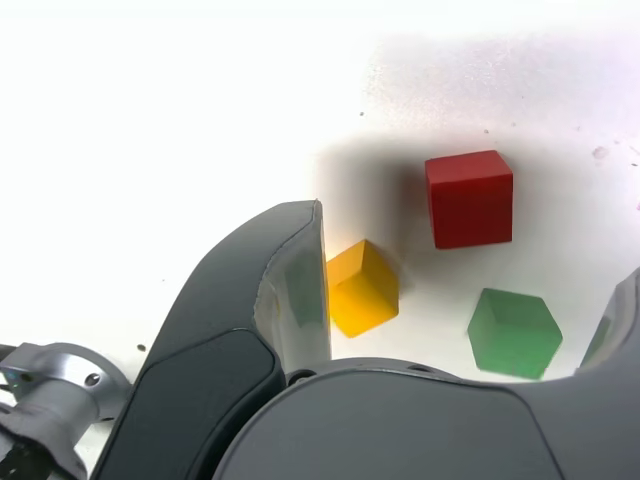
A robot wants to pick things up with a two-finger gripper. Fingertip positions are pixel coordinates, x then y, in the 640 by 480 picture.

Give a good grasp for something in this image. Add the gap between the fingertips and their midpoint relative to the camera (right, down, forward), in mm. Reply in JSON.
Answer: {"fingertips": [[408, 198], [519, 184]], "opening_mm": 62, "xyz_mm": [85, -29, 228]}

